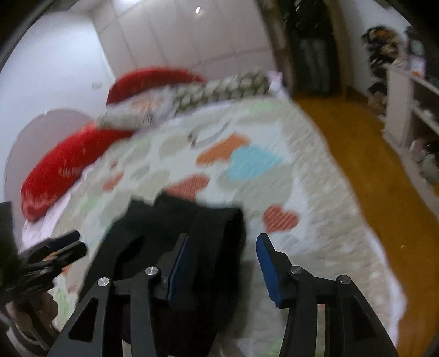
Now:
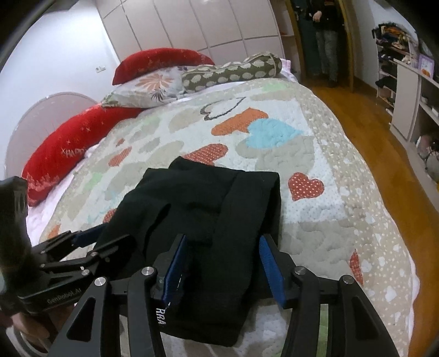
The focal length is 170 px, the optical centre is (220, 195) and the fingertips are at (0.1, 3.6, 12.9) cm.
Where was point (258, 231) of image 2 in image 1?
[217, 262]
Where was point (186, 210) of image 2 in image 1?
[160, 242]
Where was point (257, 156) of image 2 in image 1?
[236, 188]
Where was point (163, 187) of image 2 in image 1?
[139, 220]
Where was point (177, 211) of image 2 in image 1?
[151, 242]
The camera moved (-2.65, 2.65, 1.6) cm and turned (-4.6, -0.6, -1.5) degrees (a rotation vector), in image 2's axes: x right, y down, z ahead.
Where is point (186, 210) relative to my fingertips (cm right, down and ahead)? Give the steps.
In image 1: (160, 242)
Lens distortion: too large to triangulate
Depth ≈ 16.6 cm
Right of the camera = (x - centre x) · depth / focal length = (186 - 220) · 16.6 / 170 = -3.3 cm
Down from the camera = (y - centre y) · depth / focal length = (210 - 195) · 16.6 / 170 = 1.5 cm
From the fingertips = (right, down, depth) - fingertips = (-3.3, 1.5, 16.6) - (0.1, 3.6, 12.9) = (-3.4, -2.1, 3.7) cm
Between the fingers? no
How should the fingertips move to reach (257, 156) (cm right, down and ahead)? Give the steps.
In image 1: (236, 188)
Lens distortion: small
Corrected for the turn = (236, 188) rotated by (4.6, 0.6, 1.5) degrees = (238, 175)
Disparity in x = 238 - 257 = -19 px
Pixels from centre = 238 - 220 = 18 px
Depth = (focal length · move right - pixels from centre · move ahead) / disparity = (170 · (-2.65) - 18 · 1.6) / (-19) = (-450.5 - 28.8) / (-19) = -479.3 / (-19) = 25.2 cm
Right of the camera ≈ 5.7 cm
Down from the camera ≈ -5.9 cm
From the fingertips = (right, down, depth) - fingertips = (5.7, -5.9, 25.2) - (0.1, 3.6, 12.9) = (5.6, -9.5, 12.3) cm
Between the fingers? no
